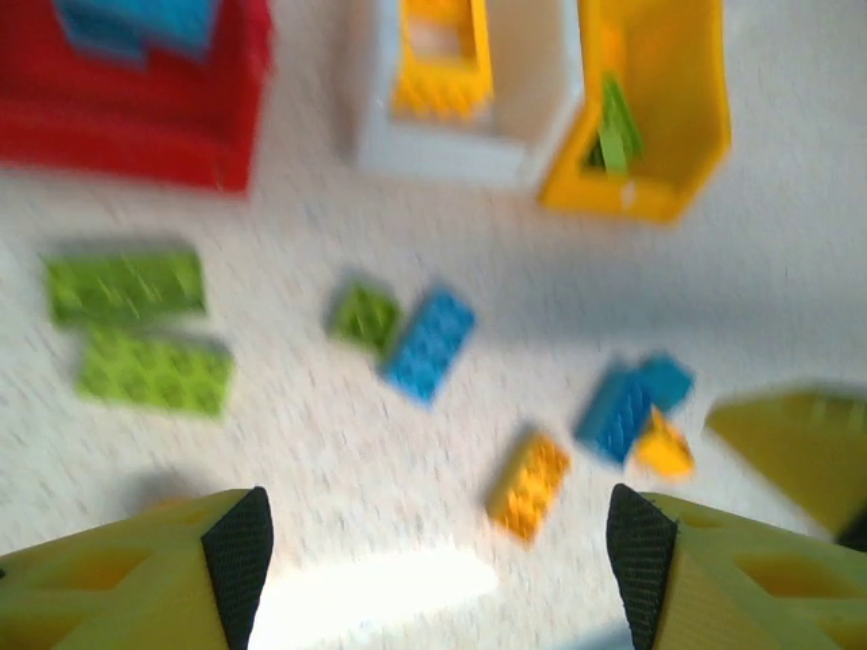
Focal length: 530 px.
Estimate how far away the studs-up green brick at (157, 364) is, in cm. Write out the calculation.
Physical span ≈ 3.0 cm
Endpoints: (150, 405), (162, 340)
Apparent span = √((162 - 150)² + (405 - 340)²) = 66 px
Depth = focal length · physical span / apparent span = 530 · 3.0 / 66 = 24.1 cm
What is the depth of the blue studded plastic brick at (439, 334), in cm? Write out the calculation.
Physical span ≈ 6.3 cm
Endpoints: (403, 391), (460, 302)
Apparent span = √((460 - 403)² + (391 - 302)²) = 106 px
Depth = focal length · physical span / apparent span = 530 · 6.3 / 106 = 31.5 cm
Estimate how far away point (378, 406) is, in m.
0.309
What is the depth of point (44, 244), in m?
0.245
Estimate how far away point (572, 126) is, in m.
0.304
